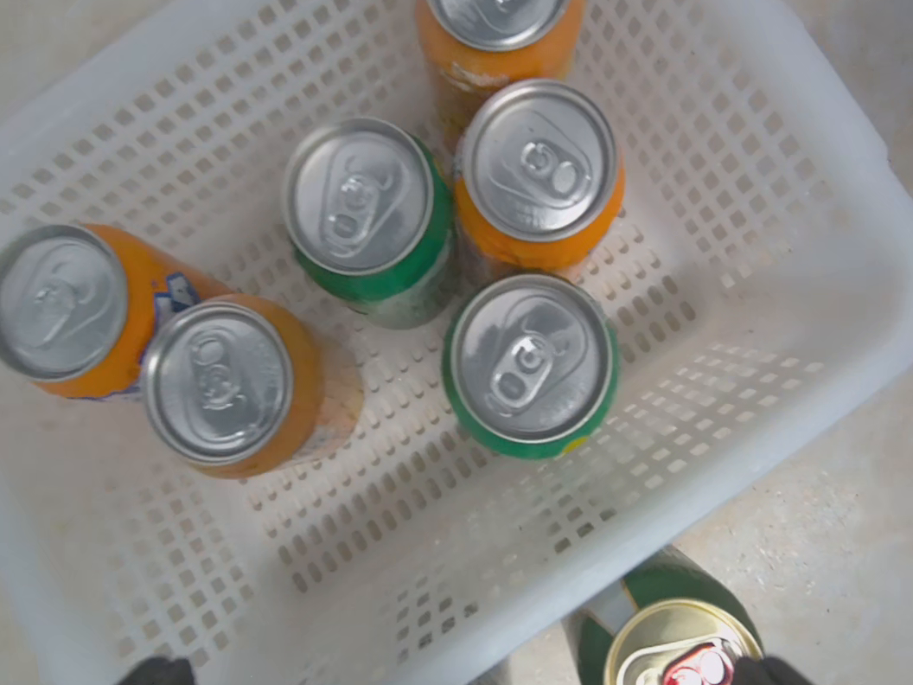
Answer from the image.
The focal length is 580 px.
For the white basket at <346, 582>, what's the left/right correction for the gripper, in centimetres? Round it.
The left-right offset of the white basket at <346, 582> with respect to the end effector is 5 centimetres left.

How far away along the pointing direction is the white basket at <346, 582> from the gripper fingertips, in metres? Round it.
Looking down the gripper's axis, the fingertips are behind the white basket at <346, 582> by 0.15 metres.

